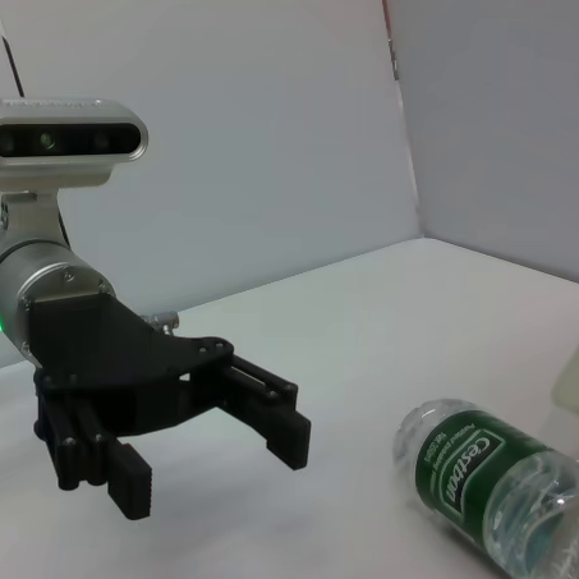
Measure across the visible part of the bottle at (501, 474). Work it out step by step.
Real span ≈ 5.8 cm
Endpoints: (467, 538), (524, 433)
Span in the image = √((524 - 467)² + (538 - 433)²) = 119 px
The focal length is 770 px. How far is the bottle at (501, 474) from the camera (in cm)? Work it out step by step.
Depth = focal length × real span / span in the image = 770 × 5.8 / 119 = 37.5 cm
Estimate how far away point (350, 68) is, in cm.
85.6
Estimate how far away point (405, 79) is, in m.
0.860
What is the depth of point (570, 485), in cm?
33.8
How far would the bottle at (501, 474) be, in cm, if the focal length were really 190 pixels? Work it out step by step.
Depth = focal length × real span / span in the image = 190 × 5.8 / 119 = 9.3 cm
